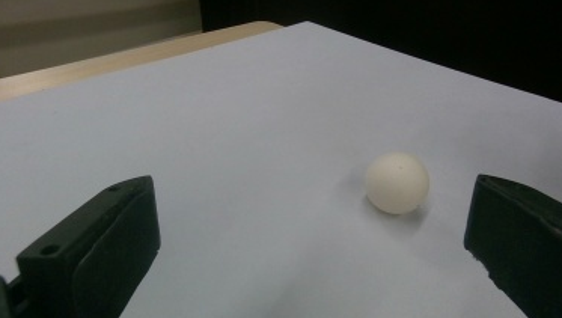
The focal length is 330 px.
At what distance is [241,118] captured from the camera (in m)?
0.297

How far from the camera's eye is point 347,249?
19.4 cm

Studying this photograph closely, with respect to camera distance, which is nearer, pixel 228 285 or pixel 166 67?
pixel 228 285

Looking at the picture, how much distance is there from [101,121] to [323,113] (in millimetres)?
197

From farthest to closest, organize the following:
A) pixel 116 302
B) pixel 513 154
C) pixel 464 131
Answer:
pixel 464 131 → pixel 513 154 → pixel 116 302

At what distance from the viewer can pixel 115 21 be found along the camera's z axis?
1.371m

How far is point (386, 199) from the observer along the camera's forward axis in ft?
0.658

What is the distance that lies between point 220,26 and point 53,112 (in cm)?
120.5

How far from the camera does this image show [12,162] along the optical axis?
0.228 meters

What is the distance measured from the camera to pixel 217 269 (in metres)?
0.177

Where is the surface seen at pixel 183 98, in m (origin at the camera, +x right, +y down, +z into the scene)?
(-0.095, -0.058, 0.317)

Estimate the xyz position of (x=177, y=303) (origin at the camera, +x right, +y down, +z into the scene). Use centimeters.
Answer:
(-5.2, 7.2, 15.9)

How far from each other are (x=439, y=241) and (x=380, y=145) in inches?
4.00

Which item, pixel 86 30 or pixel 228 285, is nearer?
pixel 228 285

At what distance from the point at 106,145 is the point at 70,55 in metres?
1.335

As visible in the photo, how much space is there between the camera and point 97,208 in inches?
2.63

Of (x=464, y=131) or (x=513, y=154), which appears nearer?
(x=513, y=154)

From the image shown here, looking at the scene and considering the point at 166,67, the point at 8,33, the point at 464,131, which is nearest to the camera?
the point at 464,131

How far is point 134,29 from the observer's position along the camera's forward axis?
1.441 metres

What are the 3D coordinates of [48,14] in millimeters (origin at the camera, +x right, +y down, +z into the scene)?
(-856, -533, 1201)

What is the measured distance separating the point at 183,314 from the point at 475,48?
80.1 centimetres

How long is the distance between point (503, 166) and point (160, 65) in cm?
35.5

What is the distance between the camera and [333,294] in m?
0.170
